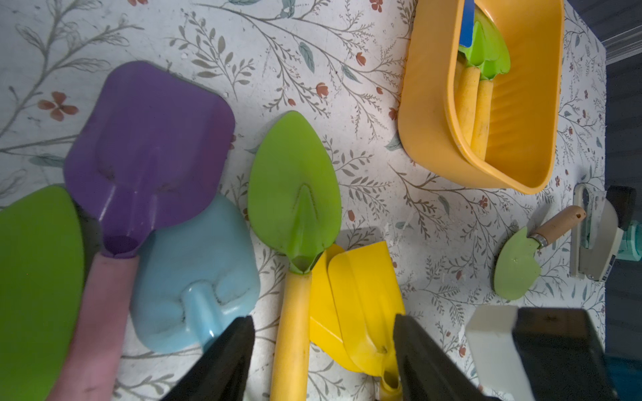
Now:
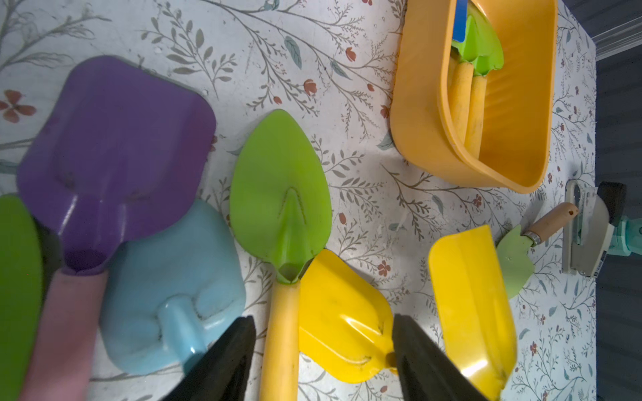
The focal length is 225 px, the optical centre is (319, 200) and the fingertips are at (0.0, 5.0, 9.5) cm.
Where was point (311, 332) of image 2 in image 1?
[321, 322]
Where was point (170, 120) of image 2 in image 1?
[195, 119]
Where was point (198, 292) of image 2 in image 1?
[218, 279]
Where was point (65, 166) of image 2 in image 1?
[105, 160]
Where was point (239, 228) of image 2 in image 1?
[256, 220]
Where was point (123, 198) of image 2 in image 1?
[154, 189]
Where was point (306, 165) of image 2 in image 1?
[318, 163]
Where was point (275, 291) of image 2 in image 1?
[288, 281]
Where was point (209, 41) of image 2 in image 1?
[230, 47]
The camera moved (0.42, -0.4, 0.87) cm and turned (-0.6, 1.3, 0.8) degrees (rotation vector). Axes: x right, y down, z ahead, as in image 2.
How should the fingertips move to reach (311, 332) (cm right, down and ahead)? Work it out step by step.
In image 1: (321, 322)
Lens distortion: small
With the camera's turn undone = (321, 322) rotated by (0.6, -1.3, -0.8) degrees = (318, 319)
Disparity in y = 319 - 332 = -13 px
Pixels from centre = 319 - 200 = 119 px
Depth = (focal length * move down - pixels from centre * move ahead) / disparity = (225 * (-0.4) - 119 * 0.87) / (-13) = (-90 - 103.53) / (-13) = -193.53 / (-13) = 14.9 cm
Right of the camera: about -0.5 cm
Down from the camera: about 8.2 cm
From the fingertips = (right, down, depth) - fingertips = (-0.5, 8.2, 14.9) - (0.0, 5.0, 9.5) = (-0.5, 3.2, 5.4) cm
Between the fingers? no
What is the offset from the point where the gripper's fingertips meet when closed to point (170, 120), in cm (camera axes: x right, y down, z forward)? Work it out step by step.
In image 1: (195, 119)
Lens distortion: small
With the camera's turn undone = (195, 119) rotated by (0.6, -1.3, -0.8) degrees = (187, 117)
Disparity in x = 187 - 170 = 17 px
Pixels from centre = 187 - 319 = -132 px
Depth = (focal length * move right - pixels from centre * move ahead) / disparity = (225 * 0.42 - (-132) * 0.87) / 17 = (94.5 - (-114.84)) / 17 = 209.34 / 17 = 12.3 cm
Right of the camera: about -8.1 cm
Down from the camera: about -4.1 cm
From the fingertips = (right, down, depth) - fingertips = (-8.1, -4.1, 12.3) - (0.0, 5.0, 9.5) = (-8.1, -9.1, 2.8) cm
Between the fingers? no
